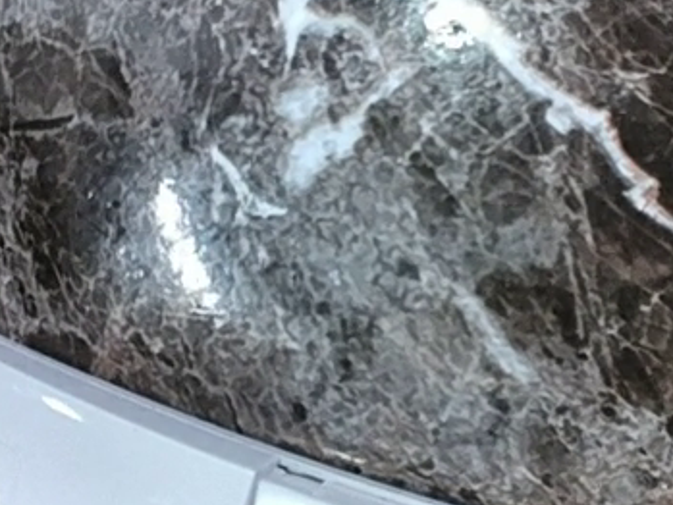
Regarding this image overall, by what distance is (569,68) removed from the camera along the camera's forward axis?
0.318ft

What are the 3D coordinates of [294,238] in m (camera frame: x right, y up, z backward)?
(-0.007, 0.002, -0.108)

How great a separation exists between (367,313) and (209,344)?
0.093 feet

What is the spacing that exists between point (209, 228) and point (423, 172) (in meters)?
0.038

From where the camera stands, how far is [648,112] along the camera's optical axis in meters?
0.093

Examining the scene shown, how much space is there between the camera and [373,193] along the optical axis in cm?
10.5

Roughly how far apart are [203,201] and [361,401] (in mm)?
44

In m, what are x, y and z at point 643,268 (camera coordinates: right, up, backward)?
(0.046, -0.002, -0.091)

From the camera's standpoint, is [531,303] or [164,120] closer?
[531,303]

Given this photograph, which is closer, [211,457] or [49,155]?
[211,457]

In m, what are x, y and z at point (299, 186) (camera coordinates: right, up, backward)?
(-0.006, 0.011, -0.108)

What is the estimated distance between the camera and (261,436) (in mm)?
107

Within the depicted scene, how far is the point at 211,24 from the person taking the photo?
0.117 metres

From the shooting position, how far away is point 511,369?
3.78 inches

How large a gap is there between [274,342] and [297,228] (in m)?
0.019

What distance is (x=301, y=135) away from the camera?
0.109 m

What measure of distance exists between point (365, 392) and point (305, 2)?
67 mm

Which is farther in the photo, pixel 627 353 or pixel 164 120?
pixel 164 120

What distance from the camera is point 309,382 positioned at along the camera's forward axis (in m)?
0.105

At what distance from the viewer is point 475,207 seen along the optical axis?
0.100m

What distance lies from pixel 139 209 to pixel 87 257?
15 mm
